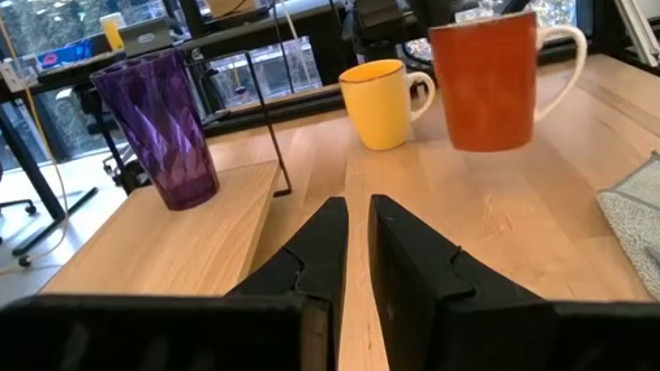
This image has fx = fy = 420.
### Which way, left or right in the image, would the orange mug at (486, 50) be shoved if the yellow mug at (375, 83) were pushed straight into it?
Right

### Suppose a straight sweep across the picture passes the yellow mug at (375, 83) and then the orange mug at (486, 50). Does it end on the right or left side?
Right

